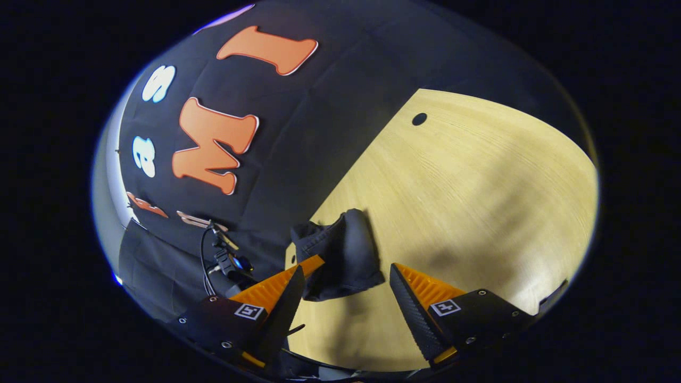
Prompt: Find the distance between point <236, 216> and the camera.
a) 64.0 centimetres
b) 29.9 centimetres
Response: a

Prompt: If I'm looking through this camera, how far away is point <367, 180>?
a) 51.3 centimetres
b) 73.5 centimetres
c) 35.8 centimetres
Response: a

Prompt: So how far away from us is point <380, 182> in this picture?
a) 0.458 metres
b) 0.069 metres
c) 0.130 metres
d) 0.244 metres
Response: a

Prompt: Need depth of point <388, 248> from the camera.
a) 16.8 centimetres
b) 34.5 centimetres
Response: b

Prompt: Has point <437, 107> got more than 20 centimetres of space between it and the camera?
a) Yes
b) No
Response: a

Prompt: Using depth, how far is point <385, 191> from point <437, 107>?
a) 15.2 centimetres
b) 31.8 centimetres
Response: b

